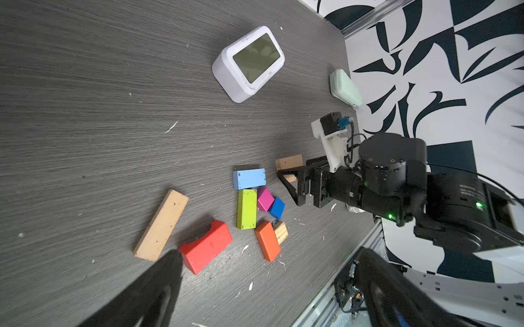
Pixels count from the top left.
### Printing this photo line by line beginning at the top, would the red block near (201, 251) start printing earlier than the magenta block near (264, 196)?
no

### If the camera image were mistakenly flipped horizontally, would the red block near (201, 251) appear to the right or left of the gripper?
right

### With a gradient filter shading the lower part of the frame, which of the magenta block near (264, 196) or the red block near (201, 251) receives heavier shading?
the red block

